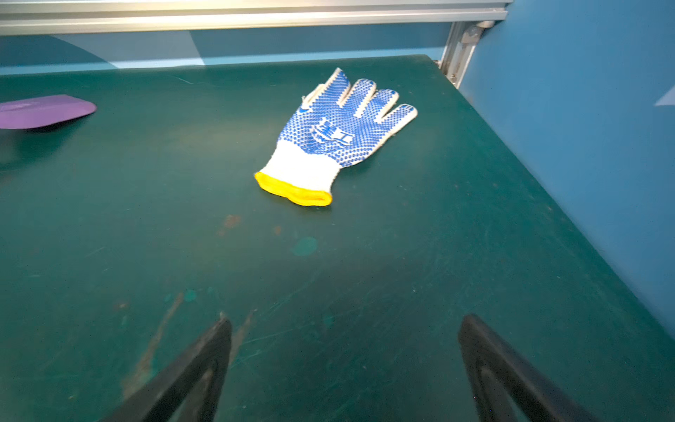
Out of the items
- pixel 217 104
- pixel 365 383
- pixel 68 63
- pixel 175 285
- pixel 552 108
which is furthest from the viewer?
pixel 68 63

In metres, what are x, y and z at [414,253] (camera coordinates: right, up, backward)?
(0.060, -0.044, -0.191)

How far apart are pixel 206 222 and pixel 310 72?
26.9 centimetres

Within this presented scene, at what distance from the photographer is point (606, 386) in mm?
144

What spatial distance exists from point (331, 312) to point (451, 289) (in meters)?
0.090

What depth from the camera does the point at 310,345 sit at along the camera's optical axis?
150 mm

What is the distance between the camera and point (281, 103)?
31.2 centimetres

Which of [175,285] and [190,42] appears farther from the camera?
[190,42]

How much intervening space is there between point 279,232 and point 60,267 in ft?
0.519

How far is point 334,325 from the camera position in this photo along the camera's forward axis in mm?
158

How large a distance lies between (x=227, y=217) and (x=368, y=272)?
0.128m

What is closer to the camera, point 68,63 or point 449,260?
point 449,260

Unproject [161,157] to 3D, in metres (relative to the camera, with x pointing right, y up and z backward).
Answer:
(-0.186, 0.037, -0.245)

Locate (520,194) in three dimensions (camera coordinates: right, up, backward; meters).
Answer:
(0.178, 0.001, -0.234)

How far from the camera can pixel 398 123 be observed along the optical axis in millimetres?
280

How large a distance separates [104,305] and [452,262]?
0.252m

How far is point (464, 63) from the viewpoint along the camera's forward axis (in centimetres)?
39.1

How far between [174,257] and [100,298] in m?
0.047

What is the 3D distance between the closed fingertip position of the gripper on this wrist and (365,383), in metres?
0.073

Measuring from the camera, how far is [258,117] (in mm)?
294

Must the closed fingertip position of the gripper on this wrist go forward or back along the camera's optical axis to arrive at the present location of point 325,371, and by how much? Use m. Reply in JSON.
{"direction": "forward", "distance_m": 0.048}

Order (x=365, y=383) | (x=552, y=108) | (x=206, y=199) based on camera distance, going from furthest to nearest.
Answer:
1. (x=552, y=108)
2. (x=206, y=199)
3. (x=365, y=383)

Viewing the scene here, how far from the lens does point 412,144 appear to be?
27.2 centimetres

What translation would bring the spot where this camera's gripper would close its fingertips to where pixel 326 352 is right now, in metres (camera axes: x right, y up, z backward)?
(-0.008, -0.042, -0.054)

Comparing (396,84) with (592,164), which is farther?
(396,84)

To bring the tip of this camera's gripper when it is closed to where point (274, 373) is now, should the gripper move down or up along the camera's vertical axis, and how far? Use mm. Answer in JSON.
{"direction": "down", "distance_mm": 50}

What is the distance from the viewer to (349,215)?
0.212m
